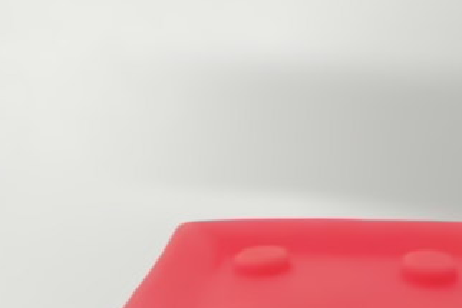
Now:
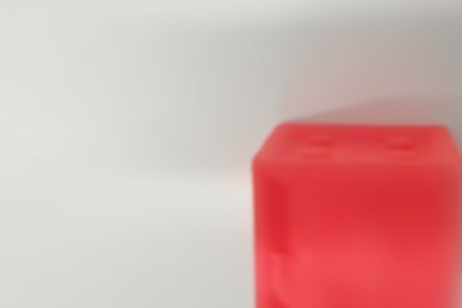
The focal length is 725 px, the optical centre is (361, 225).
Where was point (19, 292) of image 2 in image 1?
out of view
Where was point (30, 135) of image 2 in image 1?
out of view
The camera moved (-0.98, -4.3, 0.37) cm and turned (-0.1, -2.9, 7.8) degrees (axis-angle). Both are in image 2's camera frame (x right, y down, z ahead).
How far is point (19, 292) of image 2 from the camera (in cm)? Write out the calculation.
Same point in image 1: out of view, so can't triangulate
Depth: about 24.7 cm
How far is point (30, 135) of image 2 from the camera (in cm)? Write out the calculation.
Same point in image 1: out of view, so can't triangulate
Depth: about 23.1 cm
